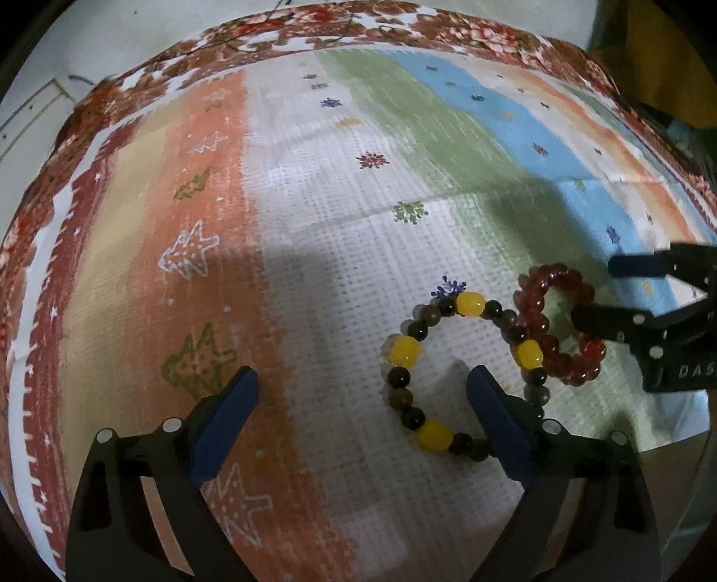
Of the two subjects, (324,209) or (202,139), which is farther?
(202,139)

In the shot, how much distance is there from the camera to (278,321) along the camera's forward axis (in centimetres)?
12.4

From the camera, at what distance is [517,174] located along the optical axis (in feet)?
0.609

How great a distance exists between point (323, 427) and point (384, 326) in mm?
52

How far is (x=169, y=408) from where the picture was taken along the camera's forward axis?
0.099 m

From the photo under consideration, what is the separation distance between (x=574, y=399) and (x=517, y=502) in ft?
0.204

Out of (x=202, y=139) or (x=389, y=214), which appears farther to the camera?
(x=202, y=139)

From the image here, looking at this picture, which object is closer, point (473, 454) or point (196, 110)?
point (473, 454)

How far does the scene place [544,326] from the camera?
0.393 ft

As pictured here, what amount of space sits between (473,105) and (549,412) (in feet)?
1.038

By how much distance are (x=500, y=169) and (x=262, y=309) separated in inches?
8.01

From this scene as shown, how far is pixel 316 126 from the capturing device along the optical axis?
203 mm

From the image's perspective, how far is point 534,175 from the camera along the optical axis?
0.617 ft

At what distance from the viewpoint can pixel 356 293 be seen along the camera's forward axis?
132mm

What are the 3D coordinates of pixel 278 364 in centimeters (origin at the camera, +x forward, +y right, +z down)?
(11.4, -3.7, 3.0)

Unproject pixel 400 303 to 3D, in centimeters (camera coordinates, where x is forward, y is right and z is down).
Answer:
(13.0, 1.8, 0.4)

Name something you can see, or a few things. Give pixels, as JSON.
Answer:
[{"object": "red bead bracelet", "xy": [533, 320]}]

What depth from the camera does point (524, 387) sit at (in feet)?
0.360
